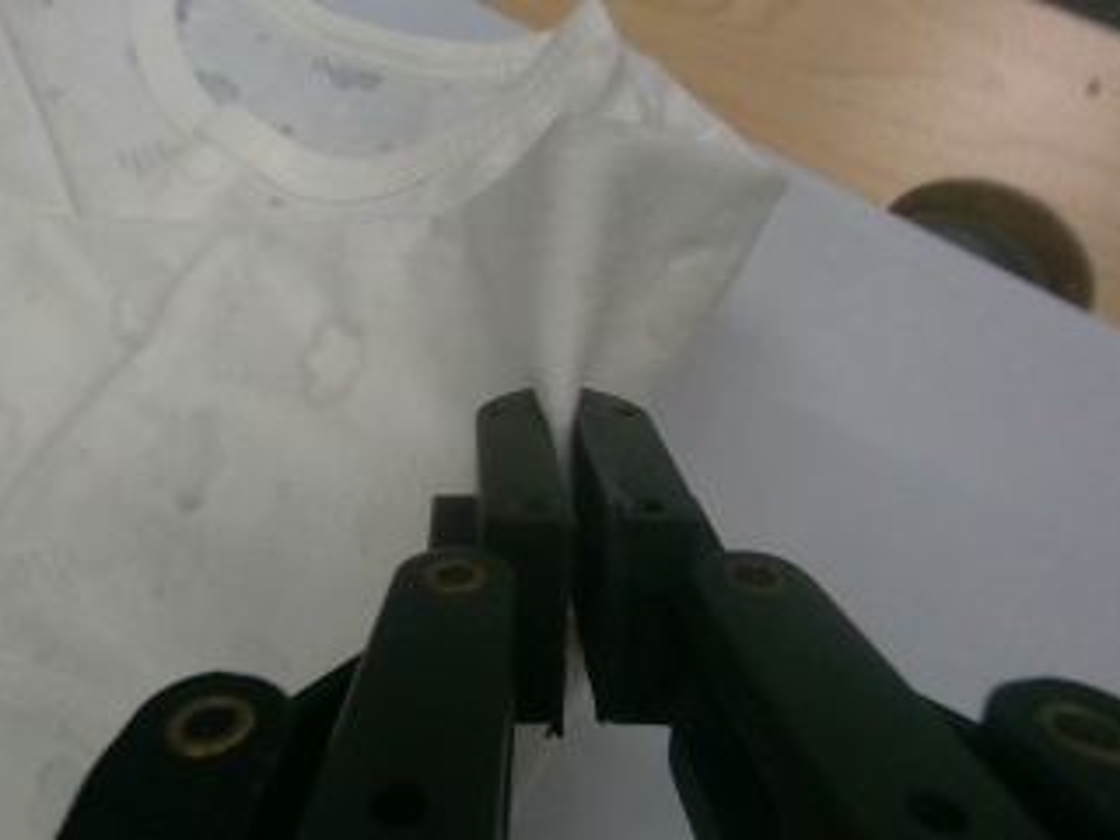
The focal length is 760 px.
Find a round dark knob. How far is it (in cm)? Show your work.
Pixel: (999, 225)
Edge pixels: (923, 186), (1092, 270)
Size in the image = √((1092 − 923)² + (270 − 186)²) = 189 px
True size ≈ 4.1 cm
Distance = focal length × true size ÷ size in the image = 760 × 4.1 ÷ 189 = 16.5 cm
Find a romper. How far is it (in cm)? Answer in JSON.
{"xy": [180, 383], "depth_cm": 14.8}
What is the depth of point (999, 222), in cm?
17.7
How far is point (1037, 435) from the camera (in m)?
0.141
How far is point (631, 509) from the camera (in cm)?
7.8
